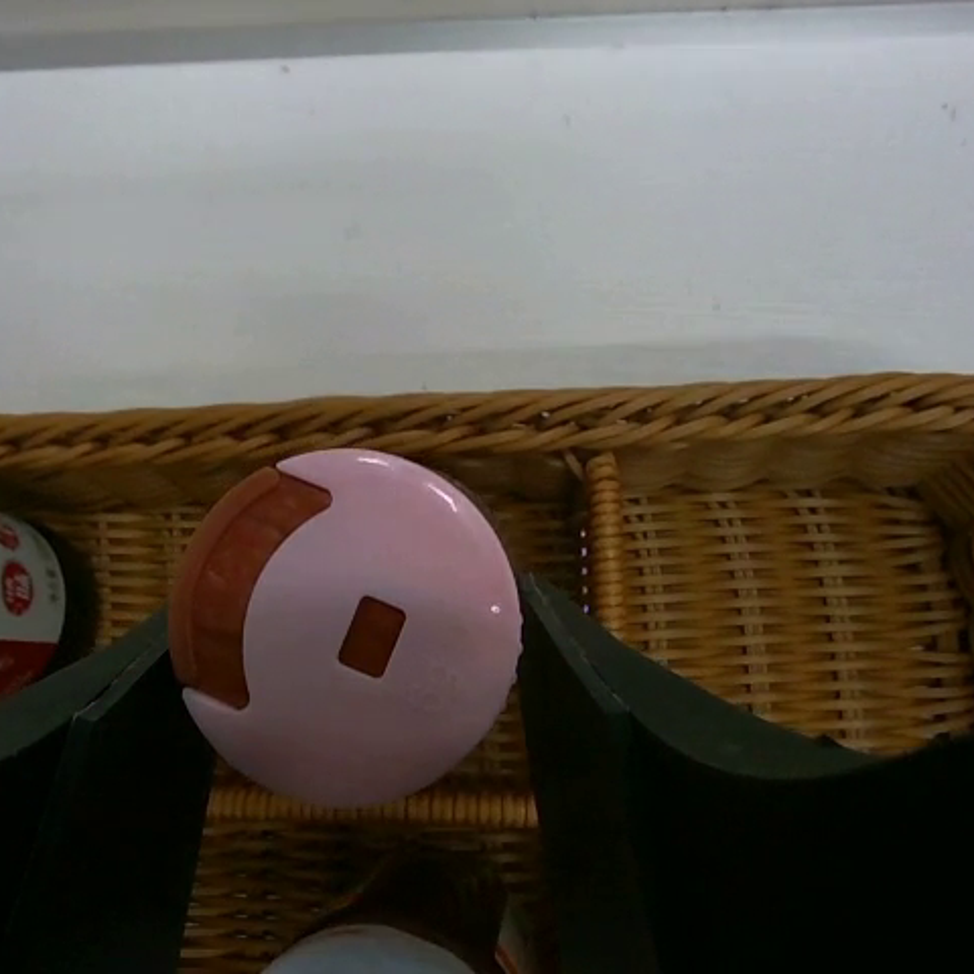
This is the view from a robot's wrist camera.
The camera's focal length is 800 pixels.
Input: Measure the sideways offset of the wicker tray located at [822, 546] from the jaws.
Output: 13.5 cm right
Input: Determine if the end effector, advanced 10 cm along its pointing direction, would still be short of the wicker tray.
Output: no
